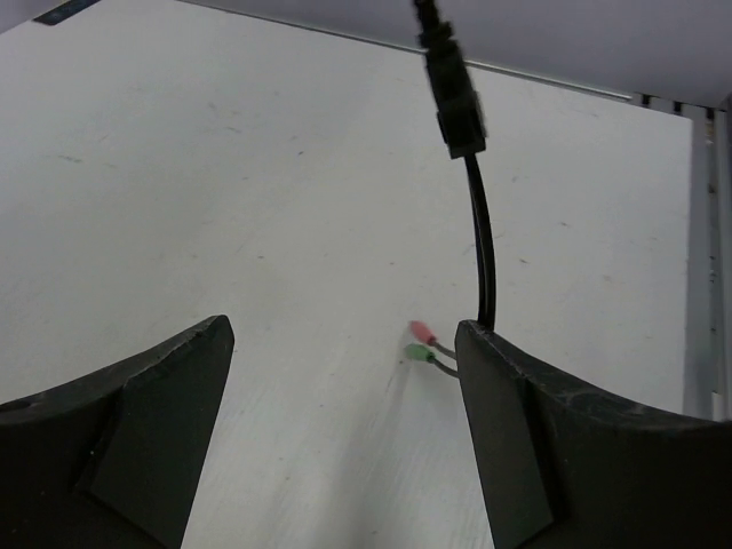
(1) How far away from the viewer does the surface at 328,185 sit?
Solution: 35.0 centimeters
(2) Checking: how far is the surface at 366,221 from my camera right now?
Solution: 32.9 centimeters
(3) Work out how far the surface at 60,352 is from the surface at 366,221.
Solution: 21.3 centimeters
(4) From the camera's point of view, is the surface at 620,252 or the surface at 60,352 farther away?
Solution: the surface at 620,252
